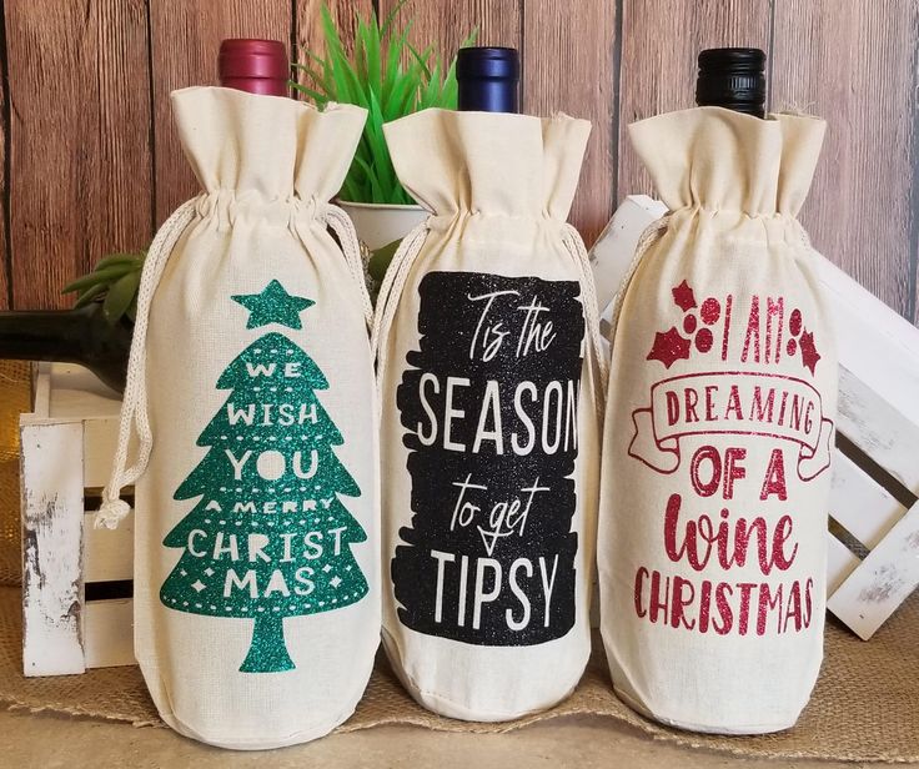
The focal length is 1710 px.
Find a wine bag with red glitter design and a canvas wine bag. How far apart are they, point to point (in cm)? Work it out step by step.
Wine bag with red glitter design: at (718, 432), depth ~ 73.7 cm
Canvas wine bag: at (255, 432), depth ~ 72.6 cm
Difference across the image ~ 19.8 cm
Depth difference = 73.7 - 72.6 = 1.1 cm
Distance = sqrt(difference across the image**2 + depth difference**2) = sqrt(19.8**2 + 1.1**2) = 19.8 cm
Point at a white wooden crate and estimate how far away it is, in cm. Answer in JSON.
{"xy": [860, 431], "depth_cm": 87.1}
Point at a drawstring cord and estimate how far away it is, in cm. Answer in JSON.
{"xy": [137, 373], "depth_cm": 73.2}
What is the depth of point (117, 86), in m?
0.967
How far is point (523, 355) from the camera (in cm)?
74.2
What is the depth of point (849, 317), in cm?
86.4
